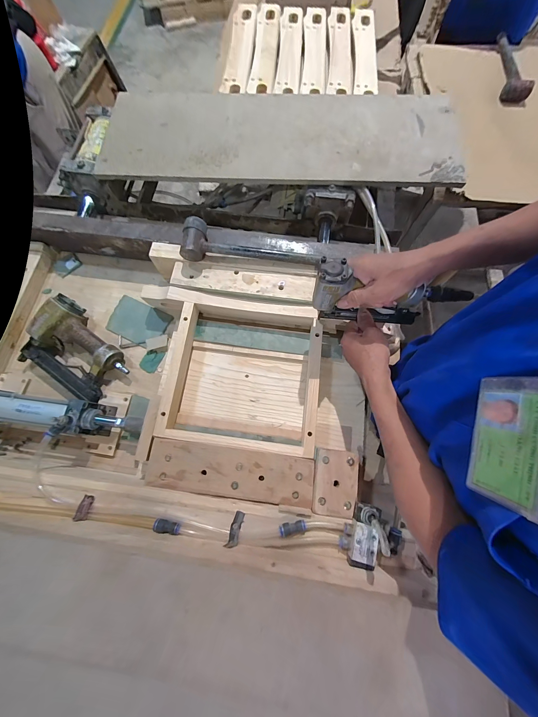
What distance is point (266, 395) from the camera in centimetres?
53.8

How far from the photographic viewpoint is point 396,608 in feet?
1.07

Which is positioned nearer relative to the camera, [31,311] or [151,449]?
[151,449]

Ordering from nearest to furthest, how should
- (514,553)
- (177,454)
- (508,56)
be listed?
(514,553)
(177,454)
(508,56)

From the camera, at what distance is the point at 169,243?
0.57 m

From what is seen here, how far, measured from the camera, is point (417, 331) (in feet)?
4.09

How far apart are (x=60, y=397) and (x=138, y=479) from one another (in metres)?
0.26

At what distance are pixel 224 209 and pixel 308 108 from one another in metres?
0.30

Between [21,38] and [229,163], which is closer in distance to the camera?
[229,163]

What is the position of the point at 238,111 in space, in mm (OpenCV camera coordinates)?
(-76, -611, 636)

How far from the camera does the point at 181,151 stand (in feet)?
1.99

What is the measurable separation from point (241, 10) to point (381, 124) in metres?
0.74

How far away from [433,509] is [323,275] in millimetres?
330

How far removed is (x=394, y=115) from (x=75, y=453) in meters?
1.03

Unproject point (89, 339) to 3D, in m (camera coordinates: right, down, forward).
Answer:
(-0.378, -0.041, 0.542)

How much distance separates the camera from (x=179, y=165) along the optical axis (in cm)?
59.6

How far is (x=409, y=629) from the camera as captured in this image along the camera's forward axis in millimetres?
317

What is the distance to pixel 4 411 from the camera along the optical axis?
47.2cm

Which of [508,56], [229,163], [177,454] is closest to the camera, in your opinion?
[177,454]

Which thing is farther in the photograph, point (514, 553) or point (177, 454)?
point (177, 454)

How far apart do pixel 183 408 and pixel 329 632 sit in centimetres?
40.1

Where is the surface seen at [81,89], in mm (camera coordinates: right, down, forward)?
(-1001, -1436, 1376)

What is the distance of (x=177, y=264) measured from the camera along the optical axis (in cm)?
56.3
